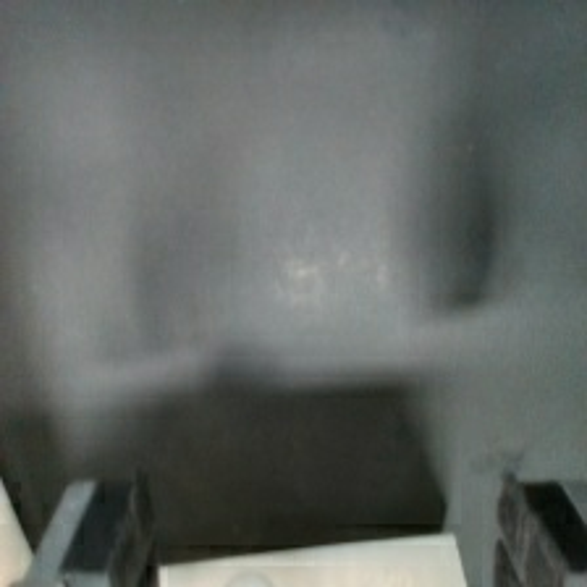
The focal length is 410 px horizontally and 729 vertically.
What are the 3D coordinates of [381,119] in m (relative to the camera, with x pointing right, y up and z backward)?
(0.015, 0.017, -0.075)

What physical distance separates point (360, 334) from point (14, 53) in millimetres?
70

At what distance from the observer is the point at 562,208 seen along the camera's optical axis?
85mm

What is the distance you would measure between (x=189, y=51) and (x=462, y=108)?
4.8 centimetres

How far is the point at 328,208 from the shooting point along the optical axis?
0.265 ft

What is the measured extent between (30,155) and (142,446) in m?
0.045

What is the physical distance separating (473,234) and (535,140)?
0.015 metres

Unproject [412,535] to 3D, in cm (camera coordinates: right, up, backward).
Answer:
(3.3, -4.0, -11.9)

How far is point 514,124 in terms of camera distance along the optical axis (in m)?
0.077

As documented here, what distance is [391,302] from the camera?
90 millimetres

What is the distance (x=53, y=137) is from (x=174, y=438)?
0.151 ft

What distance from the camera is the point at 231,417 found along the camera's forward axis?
0.098m

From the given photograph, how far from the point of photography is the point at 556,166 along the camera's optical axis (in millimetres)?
81

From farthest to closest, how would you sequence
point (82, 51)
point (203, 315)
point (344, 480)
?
1. point (344, 480)
2. point (203, 315)
3. point (82, 51)

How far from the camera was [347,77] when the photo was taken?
0.072 metres

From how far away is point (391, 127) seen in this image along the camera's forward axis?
0.076m

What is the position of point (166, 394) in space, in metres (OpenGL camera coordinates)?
(-0.030, -0.014, -0.094)

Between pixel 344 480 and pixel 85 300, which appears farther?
pixel 344 480

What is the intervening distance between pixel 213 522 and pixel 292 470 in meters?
0.023

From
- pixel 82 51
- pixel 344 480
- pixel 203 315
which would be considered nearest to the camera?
pixel 82 51

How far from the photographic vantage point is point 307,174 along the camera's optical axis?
0.078 meters

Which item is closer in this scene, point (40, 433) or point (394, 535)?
point (40, 433)
